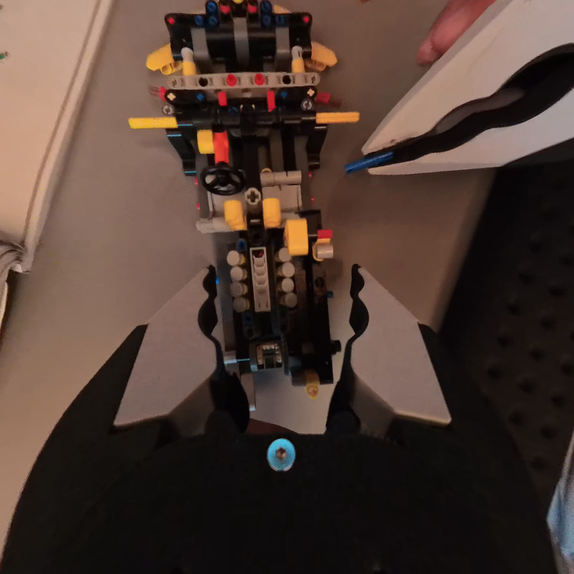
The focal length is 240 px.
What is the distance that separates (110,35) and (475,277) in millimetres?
291

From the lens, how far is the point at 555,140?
109mm

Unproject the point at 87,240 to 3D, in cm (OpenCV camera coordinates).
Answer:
(-12.9, -3.0, 15.5)

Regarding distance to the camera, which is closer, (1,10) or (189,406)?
(189,406)

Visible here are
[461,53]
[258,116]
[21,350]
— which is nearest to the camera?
[461,53]

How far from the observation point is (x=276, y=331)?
134mm

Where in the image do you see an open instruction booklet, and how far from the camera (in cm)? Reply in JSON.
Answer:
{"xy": [37, 124], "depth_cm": 15.2}

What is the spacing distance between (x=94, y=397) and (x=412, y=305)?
17.6cm

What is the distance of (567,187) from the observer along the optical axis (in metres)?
0.158

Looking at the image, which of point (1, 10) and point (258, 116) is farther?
point (1, 10)

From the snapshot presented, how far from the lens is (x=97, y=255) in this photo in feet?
0.511

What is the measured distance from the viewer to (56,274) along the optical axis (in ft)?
0.503

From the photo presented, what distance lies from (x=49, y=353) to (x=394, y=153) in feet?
0.759

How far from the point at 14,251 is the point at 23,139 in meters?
0.072

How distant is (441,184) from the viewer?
0.570ft

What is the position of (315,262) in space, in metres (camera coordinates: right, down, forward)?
(0.016, -0.014, 0.135)

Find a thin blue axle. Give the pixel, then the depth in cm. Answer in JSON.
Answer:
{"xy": [368, 162], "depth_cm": 12.1}

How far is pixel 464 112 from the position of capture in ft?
0.417

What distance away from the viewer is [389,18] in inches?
6.87
